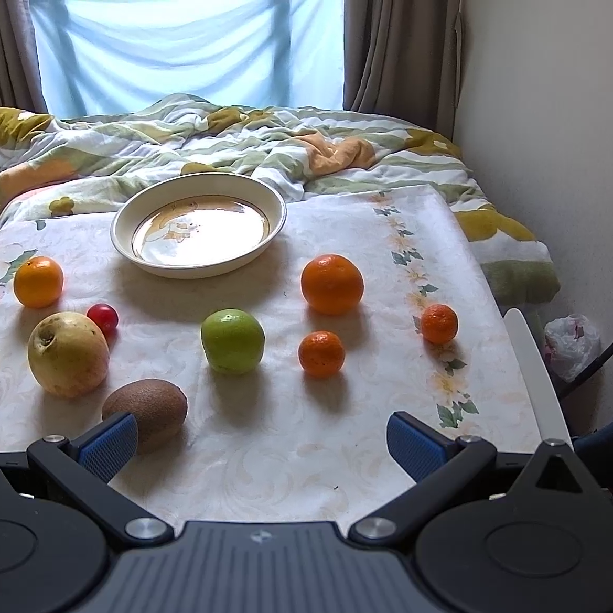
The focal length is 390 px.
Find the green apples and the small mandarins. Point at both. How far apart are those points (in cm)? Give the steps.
Green apples: pixel (233, 341), depth ≈ 29.2 cm
Small mandarins: pixel (321, 354), depth ≈ 29.8 cm
Gap in the image plane ≈ 6.8 cm
Depth gap = 29.8 - 29.2 = 0.6 cm
Distance = √(gap in the image plane² + depth gap²) = √(6.8² + 0.6²) = 6.8 cm
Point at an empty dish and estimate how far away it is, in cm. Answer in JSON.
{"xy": [278, 223], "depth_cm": 41.7}
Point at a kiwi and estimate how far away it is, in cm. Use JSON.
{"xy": [152, 407], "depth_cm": 25.8}
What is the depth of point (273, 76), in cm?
138.5
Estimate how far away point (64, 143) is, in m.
0.897
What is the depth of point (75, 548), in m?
0.048
